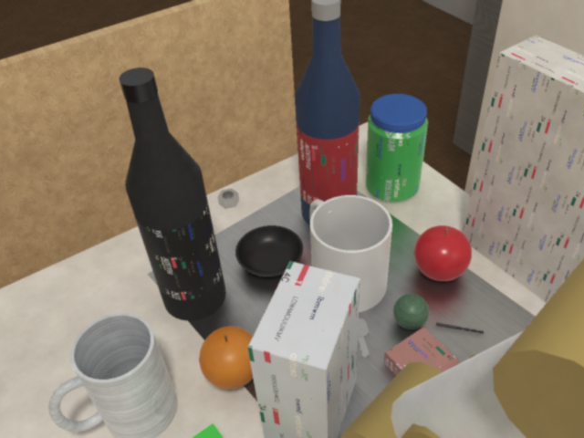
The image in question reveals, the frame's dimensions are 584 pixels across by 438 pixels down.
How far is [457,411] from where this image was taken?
35.0cm

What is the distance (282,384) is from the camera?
19.18 inches

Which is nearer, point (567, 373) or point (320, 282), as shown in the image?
point (567, 373)

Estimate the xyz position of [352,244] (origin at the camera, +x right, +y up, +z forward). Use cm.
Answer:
(7.6, -3.1, 73.4)

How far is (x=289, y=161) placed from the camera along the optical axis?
2.951ft

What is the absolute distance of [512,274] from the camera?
2.335ft

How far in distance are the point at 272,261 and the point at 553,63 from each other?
0.391m

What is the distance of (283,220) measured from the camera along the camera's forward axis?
808mm

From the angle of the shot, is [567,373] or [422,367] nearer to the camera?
[567,373]

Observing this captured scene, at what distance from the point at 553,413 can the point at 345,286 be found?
0.254m

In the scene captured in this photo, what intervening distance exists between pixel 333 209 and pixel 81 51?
1.552ft

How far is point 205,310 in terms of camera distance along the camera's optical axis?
0.689 metres

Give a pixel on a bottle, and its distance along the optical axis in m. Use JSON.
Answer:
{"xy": [327, 115], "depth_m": 0.662}

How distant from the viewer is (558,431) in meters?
0.266

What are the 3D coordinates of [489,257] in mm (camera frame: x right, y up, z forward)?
(247, -49, 734)

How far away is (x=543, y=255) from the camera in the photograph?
0.655 m

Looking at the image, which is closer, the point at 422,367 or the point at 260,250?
the point at 422,367

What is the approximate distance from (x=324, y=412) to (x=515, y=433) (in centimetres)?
20.7

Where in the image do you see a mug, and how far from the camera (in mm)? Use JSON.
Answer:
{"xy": [353, 233], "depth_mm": 721}

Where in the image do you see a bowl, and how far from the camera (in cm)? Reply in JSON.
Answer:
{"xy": [268, 250], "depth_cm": 76.4}
